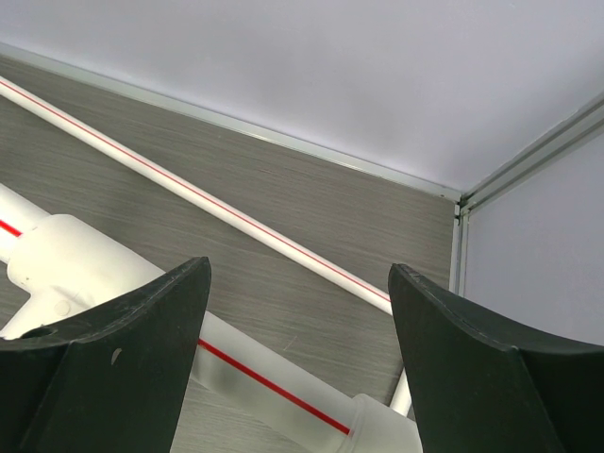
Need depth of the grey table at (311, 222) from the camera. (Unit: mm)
604 mm

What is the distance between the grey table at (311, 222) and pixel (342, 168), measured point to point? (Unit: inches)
4.8 in

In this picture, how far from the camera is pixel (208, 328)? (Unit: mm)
143 mm

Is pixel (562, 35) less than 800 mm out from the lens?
yes

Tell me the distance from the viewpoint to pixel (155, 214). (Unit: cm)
55.4 cm

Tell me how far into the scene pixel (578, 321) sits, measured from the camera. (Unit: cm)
41.8 cm

